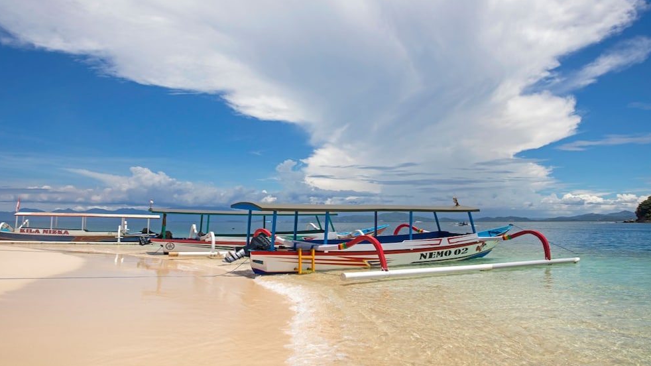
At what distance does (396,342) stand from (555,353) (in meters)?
2.71

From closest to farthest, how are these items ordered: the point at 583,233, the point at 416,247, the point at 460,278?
the point at 460,278 → the point at 416,247 → the point at 583,233

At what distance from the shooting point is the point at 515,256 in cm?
2323

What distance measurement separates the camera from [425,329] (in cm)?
725

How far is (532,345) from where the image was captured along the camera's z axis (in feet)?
21.5

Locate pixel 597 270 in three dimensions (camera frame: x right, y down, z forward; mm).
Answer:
(12332, 3971, 16588)

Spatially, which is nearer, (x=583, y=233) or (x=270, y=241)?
(x=270, y=241)

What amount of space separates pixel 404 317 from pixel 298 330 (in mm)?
2522

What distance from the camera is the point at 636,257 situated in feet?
72.3

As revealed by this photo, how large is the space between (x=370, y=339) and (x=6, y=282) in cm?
1096

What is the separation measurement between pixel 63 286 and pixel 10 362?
6714mm

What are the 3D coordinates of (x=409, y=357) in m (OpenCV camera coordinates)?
(1.31, 2.74, 5.73)

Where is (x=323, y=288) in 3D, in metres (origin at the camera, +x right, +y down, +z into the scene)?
(-0.05, 3.25, 11.28)

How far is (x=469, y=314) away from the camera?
8.52 metres

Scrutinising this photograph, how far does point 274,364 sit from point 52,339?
370cm

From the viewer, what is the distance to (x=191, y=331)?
21.4ft

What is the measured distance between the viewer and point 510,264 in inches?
608

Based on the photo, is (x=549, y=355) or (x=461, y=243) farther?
(x=461, y=243)

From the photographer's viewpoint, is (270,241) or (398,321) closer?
(398,321)

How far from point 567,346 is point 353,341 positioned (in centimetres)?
391

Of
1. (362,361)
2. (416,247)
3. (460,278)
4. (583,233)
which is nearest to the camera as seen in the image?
(362,361)

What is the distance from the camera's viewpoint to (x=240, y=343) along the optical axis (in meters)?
5.99

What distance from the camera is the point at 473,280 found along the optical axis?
13.1 meters
